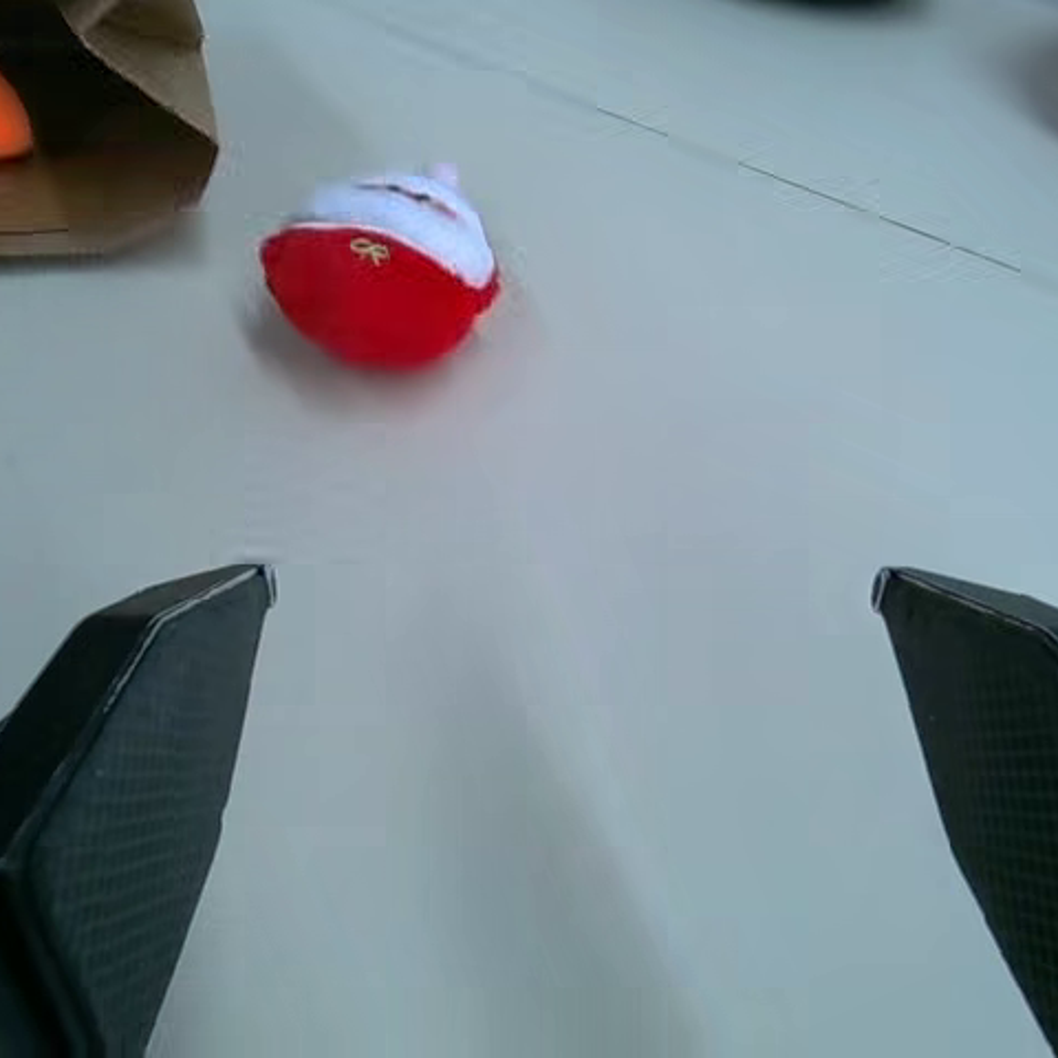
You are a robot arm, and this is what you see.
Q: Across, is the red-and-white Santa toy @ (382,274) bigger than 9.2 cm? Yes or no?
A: No
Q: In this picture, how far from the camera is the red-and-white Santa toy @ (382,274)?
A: 20 cm
